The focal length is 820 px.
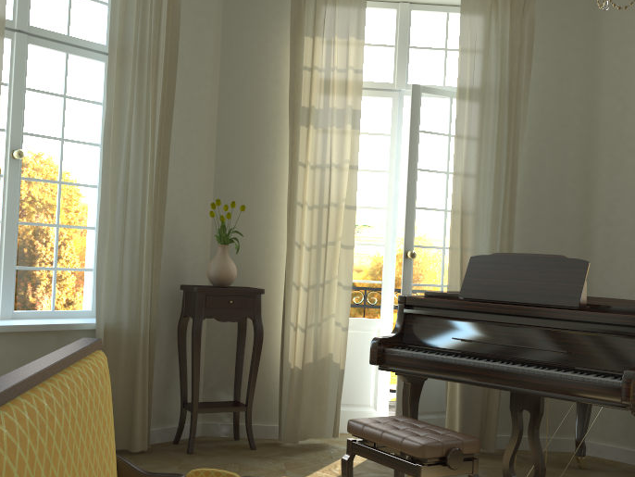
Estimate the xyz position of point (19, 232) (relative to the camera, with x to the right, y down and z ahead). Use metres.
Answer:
(-1.92, -0.04, 5.26)

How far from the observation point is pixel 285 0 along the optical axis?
242 inches

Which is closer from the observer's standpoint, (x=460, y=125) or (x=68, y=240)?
(x=68, y=240)

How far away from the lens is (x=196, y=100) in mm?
5935

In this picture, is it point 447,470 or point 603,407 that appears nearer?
point 447,470

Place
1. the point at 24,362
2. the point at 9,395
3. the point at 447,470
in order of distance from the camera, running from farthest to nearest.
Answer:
the point at 24,362 > the point at 447,470 > the point at 9,395

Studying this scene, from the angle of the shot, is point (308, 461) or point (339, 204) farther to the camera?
point (339, 204)

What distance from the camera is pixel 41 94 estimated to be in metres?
5.35

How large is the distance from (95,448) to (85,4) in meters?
4.33

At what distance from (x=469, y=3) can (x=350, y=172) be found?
152cm

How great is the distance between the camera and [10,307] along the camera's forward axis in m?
5.18

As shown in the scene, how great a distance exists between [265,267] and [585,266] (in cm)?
249

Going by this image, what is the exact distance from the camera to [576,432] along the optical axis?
5.70 meters

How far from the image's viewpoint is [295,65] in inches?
235

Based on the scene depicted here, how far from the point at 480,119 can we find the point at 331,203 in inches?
49.0

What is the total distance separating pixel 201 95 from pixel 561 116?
2701 millimetres

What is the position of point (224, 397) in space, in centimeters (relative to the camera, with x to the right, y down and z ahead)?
(-69, 118, 605)

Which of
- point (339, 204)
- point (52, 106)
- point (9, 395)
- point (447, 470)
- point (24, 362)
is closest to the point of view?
point (9, 395)

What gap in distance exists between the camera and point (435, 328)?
477 cm

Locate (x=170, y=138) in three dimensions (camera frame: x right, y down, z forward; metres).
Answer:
(-0.99, -0.67, 5.51)

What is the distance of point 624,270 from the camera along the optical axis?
6.03 meters

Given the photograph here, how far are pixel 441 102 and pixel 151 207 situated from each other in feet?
7.85

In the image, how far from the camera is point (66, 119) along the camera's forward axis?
18.0ft
